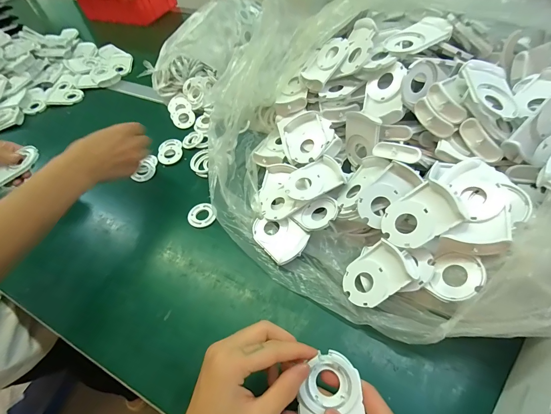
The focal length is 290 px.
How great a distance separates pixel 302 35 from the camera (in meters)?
0.514

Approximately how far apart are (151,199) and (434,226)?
427mm

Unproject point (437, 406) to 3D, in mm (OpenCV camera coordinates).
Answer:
(163, 200, 290)

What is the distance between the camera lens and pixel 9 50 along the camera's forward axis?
0.779 metres

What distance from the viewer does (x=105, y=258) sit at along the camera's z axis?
41.8 centimetres

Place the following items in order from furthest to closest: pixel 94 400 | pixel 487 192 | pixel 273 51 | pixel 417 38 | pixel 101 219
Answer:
1. pixel 94 400
2. pixel 273 51
3. pixel 101 219
4. pixel 417 38
5. pixel 487 192

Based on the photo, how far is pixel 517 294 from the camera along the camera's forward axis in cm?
25.3

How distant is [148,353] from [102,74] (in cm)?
72.5

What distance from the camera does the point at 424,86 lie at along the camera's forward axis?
36.8 centimetres

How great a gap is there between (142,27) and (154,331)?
1079 millimetres

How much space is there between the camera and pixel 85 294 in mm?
386

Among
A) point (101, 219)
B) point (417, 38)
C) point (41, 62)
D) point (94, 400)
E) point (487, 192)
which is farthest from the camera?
point (94, 400)

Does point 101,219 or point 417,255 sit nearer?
point 417,255

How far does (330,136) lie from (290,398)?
0.324m

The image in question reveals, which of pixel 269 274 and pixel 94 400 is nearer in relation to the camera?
pixel 269 274

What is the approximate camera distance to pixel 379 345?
0.324 meters

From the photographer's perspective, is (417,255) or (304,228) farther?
(304,228)

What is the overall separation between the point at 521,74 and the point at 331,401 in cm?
44.8

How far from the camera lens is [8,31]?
876 millimetres

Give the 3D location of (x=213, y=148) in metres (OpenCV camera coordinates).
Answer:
(-0.102, -0.095, 0.471)

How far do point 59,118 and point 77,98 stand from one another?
0.214 feet

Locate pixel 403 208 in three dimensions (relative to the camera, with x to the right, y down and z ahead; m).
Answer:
(0.146, 0.001, 0.327)

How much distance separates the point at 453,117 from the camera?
0.343 metres
